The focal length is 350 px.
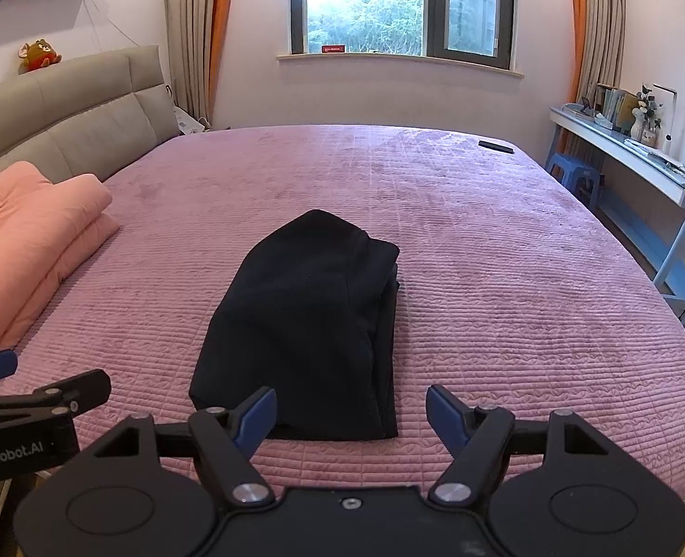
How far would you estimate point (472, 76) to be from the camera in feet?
6.15

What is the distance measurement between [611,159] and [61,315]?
2.94m

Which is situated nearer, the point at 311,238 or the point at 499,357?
the point at 499,357

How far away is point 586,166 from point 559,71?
2.344 ft

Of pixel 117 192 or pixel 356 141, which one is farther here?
pixel 356 141

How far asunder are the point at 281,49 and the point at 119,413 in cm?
229.3

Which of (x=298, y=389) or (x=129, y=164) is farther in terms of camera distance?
(x=129, y=164)

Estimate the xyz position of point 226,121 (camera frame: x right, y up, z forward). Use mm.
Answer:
(-830, 1135, 2181)

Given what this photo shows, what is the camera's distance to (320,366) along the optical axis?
1.243 feet

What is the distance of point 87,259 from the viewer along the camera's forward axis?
696 millimetres

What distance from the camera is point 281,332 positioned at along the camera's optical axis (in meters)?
0.40

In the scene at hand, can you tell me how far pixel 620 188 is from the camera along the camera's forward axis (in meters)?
1.74

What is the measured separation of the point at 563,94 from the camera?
1.78 m

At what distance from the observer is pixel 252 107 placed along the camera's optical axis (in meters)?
2.12

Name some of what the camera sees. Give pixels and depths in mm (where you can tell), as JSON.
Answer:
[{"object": "dark remote", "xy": [496, 147], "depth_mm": 1355}, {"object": "black garment", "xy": [308, 328], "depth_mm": 402}, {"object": "desk", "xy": [628, 156], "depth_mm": 1130}, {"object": "pink quilted bed", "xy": [512, 281], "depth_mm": 580}, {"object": "folded peach blanket", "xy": [34, 244]}]

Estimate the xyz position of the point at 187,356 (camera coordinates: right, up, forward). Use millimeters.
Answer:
(-228, -110, 455)

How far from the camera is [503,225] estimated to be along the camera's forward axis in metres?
0.76

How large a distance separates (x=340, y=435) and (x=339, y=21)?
2408 mm
